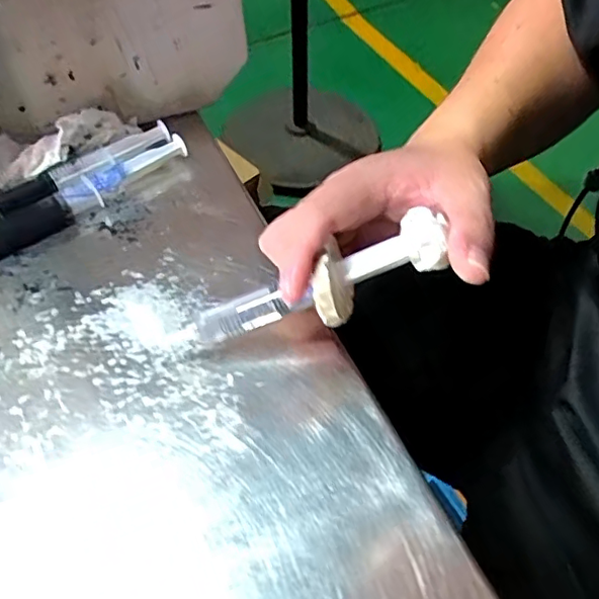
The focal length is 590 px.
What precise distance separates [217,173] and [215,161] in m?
0.010

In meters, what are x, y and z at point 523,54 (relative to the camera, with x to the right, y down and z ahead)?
(0.137, -0.150, 0.350)

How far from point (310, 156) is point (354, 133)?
0.501ft

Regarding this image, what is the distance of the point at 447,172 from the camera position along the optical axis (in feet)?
0.911

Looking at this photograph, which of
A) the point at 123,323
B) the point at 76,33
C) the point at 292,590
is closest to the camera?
the point at 292,590

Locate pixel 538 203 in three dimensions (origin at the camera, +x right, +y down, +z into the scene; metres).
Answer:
(0.246, -0.099, 0.593)

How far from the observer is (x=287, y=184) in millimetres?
1535

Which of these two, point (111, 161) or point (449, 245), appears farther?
point (111, 161)

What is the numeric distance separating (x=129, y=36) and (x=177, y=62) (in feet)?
0.136

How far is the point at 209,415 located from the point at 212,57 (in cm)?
26.7

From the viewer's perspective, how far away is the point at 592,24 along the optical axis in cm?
31.8

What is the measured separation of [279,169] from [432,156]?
1.384 m

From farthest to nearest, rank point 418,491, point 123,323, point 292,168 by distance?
point 292,168 > point 123,323 > point 418,491

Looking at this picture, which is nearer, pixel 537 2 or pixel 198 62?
pixel 537 2

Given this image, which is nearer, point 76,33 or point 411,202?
point 411,202

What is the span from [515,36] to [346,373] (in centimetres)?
23.9

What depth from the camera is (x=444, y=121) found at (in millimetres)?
332

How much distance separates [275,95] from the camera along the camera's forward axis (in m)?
1.480

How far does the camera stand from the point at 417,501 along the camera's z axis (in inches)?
10.68

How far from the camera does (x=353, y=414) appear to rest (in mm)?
293

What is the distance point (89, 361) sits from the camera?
12.41 inches

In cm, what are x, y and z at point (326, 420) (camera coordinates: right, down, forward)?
(1.3, 6.0, 29.1)

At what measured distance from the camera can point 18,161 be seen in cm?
37.3
